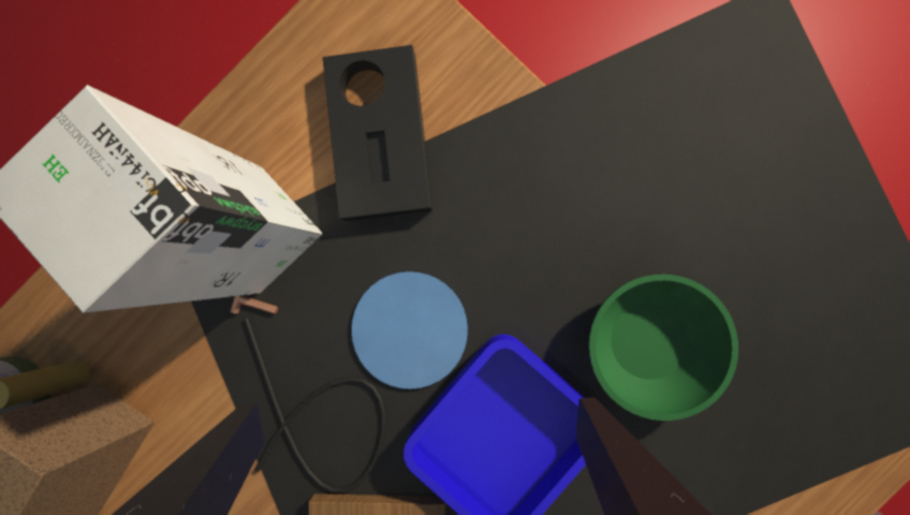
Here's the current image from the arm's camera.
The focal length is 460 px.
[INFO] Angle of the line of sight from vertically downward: 3 deg
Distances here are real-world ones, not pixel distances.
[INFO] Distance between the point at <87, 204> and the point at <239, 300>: 7 in
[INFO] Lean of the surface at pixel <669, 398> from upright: 38 deg
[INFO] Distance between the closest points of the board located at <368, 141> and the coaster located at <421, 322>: 2 in
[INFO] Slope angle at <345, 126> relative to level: 0 deg
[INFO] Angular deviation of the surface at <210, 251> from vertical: 0 deg
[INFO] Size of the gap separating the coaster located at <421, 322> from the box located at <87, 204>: 2 in
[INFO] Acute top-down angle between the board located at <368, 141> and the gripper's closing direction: 84 deg
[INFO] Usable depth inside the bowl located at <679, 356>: 1 in
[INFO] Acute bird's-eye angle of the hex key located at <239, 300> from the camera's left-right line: 17 deg
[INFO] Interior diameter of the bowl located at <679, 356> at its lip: 4 in
